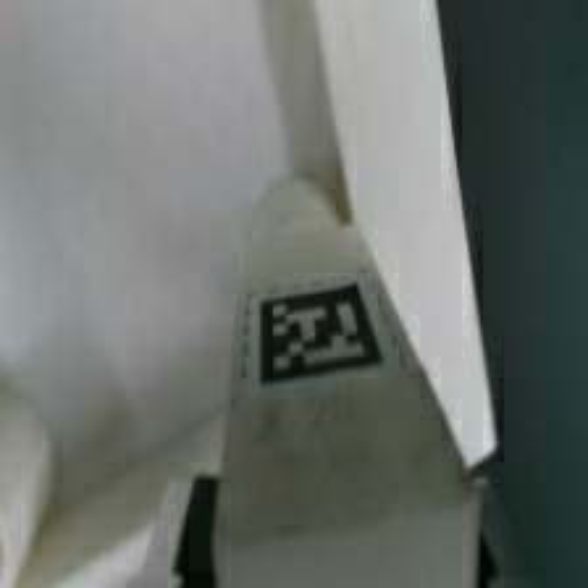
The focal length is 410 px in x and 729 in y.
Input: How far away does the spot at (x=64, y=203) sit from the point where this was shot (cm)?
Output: Looks like 13.6 cm.
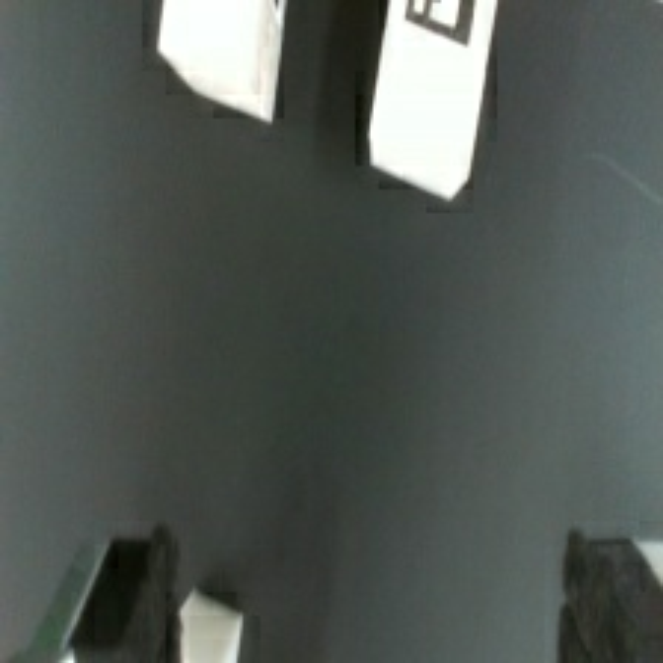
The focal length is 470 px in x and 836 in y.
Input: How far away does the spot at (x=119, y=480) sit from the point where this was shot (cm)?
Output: Looks like 18.4 cm.
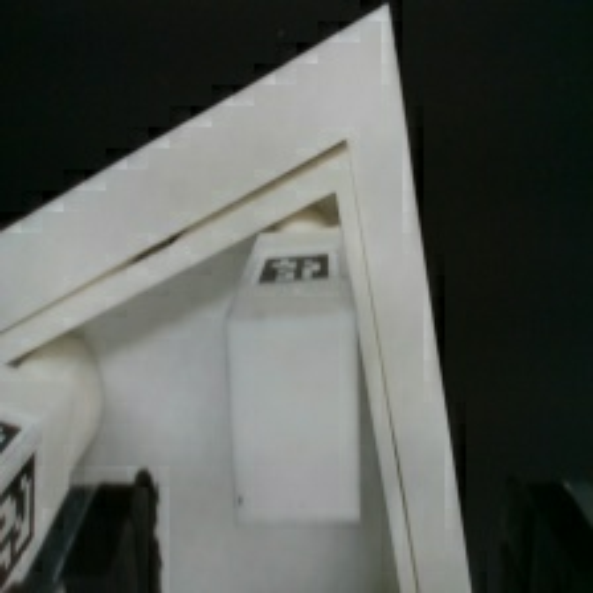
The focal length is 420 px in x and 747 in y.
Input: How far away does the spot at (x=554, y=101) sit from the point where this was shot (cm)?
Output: Looks like 17.2 cm.
